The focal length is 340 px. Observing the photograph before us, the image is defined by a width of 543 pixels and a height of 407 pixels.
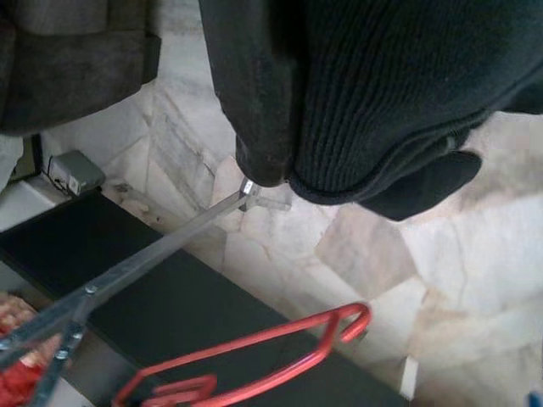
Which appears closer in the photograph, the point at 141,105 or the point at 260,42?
the point at 260,42

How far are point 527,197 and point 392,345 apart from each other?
568 millimetres

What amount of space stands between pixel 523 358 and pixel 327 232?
1.973ft

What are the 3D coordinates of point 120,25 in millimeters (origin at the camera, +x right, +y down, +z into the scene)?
(-359, -429, 789)

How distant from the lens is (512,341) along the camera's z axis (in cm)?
85.1

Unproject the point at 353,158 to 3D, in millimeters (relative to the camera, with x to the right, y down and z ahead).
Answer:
(16, -10, 67)

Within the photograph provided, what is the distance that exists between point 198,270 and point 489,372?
841 millimetres

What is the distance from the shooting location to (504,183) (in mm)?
719

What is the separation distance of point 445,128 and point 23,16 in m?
0.80

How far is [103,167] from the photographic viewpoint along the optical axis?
129.0 centimetres

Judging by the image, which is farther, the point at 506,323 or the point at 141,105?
the point at 141,105

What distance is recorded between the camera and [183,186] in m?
1.15

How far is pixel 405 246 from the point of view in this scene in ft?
2.88

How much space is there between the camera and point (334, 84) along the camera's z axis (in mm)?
61

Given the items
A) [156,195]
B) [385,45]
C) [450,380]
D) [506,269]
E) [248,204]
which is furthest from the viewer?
[156,195]

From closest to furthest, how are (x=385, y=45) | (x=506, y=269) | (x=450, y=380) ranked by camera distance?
(x=385, y=45)
(x=506, y=269)
(x=450, y=380)

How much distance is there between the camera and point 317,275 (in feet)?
3.39

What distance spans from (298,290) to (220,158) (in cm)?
49.1

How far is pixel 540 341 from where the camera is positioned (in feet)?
2.73

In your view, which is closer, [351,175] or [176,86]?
[351,175]

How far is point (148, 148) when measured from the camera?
1146 millimetres

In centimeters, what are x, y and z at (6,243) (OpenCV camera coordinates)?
(-64.1, 8.9, 80.3)

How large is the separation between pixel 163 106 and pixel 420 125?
3.568ft
